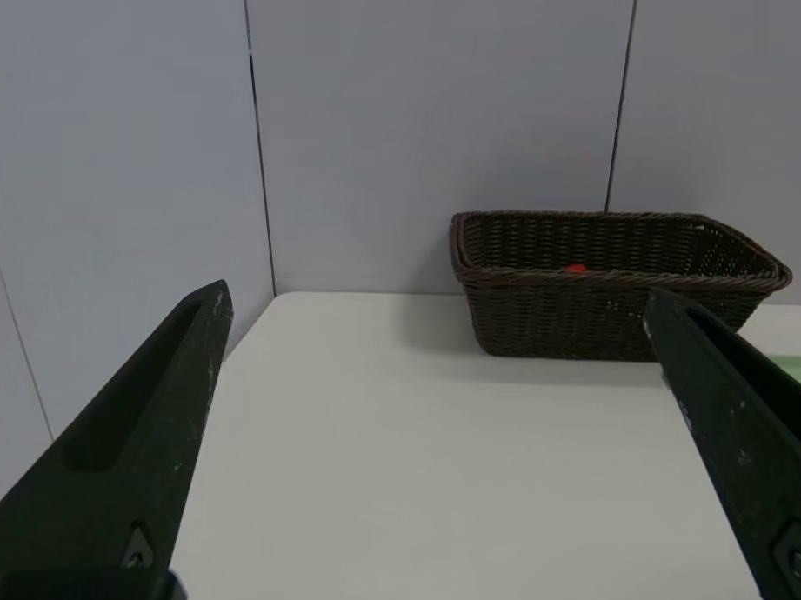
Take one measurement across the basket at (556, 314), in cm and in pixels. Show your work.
Actual size ≈ 26.0 cm
Edges: (462, 284), (778, 288)
Apparent size = sqrt((778 - 462)^2 + (288 - 284)^2) = 316 px
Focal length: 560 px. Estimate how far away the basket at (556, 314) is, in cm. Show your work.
Depth = focal length * actual size / apparent size = 560 * 26.0 / 316 = 46.1 cm
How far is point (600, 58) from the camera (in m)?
0.576
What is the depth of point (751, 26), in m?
0.549
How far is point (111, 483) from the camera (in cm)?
7.1
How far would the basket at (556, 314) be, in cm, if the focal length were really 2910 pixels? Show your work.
Depth = focal length * actual size / apparent size = 2910 * 26.0 / 316 = 239.4 cm
